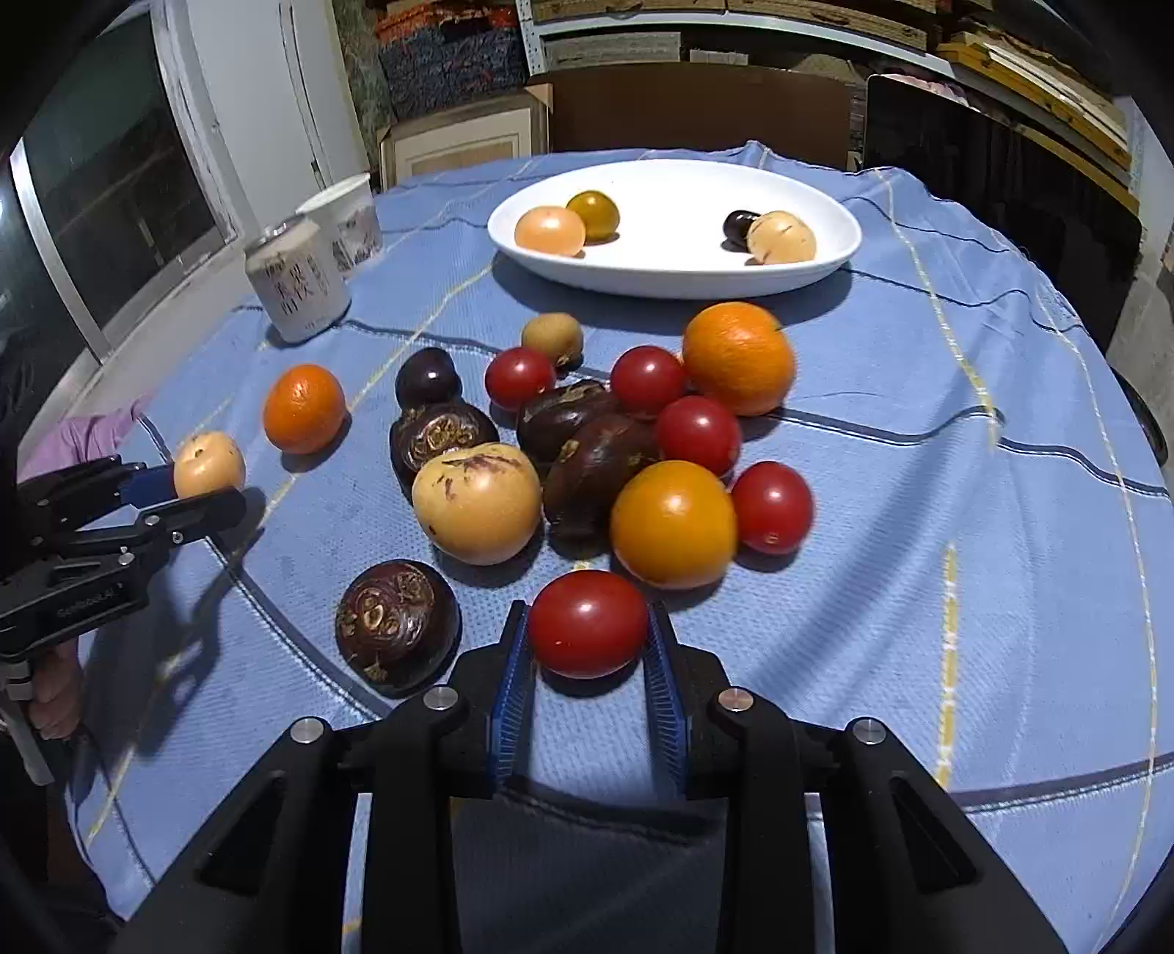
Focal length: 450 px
the tan round fruit near [475, 498] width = 39 mm.
breadth of the red tomato near [588, 621] = 31 mm.
estimated depth of the red tomato near [588, 621] = 108 mm.
